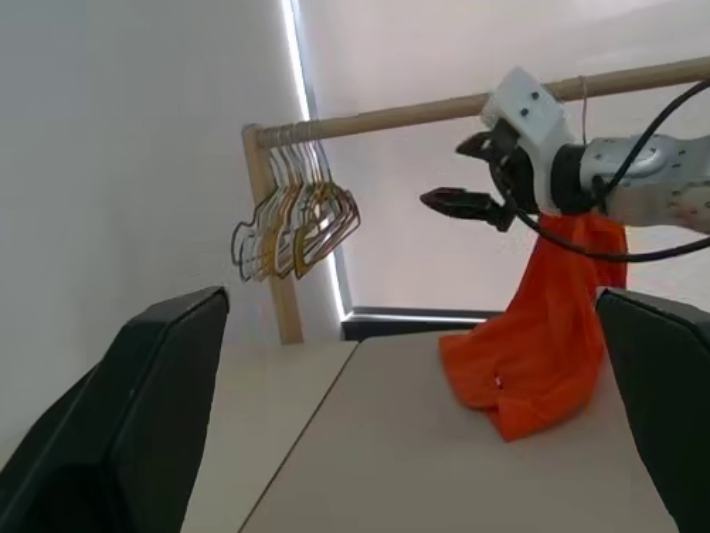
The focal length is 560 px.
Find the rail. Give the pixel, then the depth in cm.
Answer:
(389, 114), 75.5 cm

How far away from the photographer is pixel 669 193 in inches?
15.53

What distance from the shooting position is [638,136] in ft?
1.358

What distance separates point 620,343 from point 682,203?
1.162 feet

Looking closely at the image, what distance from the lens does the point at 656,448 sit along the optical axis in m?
0.084

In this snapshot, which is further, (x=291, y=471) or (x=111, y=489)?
(x=291, y=471)

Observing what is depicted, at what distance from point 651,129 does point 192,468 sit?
1.416 ft

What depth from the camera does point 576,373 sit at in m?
0.571

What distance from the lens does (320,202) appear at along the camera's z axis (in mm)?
842

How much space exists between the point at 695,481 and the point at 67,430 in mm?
81

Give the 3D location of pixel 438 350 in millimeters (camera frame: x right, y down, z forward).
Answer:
(108, 110, 723)

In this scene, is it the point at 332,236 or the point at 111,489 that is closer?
the point at 111,489

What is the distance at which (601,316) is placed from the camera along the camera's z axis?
0.347 ft

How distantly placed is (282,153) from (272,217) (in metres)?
0.108

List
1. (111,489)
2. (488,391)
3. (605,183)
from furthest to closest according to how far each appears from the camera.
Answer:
(488,391), (605,183), (111,489)

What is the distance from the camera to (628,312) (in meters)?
0.095

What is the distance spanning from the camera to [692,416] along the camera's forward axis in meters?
0.075

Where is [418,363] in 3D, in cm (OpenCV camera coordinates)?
(7.9, 12.1, 69.4)
